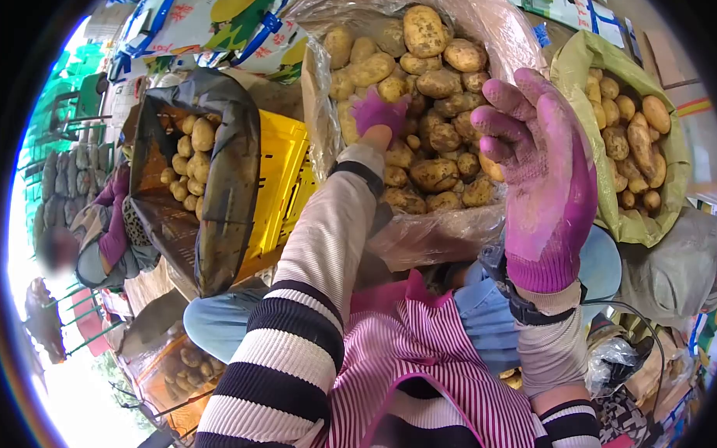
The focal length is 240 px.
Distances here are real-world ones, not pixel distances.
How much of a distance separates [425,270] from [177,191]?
808 millimetres

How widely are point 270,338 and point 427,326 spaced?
0.262 m

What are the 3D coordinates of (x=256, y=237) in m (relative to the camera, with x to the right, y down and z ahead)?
(-0.249, 0.028, 0.542)

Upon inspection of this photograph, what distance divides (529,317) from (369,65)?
1.585 feet

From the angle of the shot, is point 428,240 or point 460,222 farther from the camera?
point 428,240

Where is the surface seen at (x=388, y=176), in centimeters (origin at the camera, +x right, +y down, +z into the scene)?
(6.2, -10.1, 49.6)

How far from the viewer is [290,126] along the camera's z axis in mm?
448

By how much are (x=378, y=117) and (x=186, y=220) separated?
63.4 centimetres

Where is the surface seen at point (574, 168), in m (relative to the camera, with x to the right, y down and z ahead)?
(0.111, -0.032, 0.084)

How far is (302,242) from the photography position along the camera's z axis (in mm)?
237

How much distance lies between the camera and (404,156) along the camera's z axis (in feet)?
1.657

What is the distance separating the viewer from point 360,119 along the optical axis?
420 millimetres

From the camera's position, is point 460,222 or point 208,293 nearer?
point 460,222

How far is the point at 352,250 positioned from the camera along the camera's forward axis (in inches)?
10.35

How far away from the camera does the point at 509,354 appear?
0.858ft

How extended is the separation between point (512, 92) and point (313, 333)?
22.8 centimetres

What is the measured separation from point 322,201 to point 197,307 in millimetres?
376

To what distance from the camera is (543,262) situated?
12.6cm

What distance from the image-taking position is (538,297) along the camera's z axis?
0.143m

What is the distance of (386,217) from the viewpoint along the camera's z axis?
14.75 inches
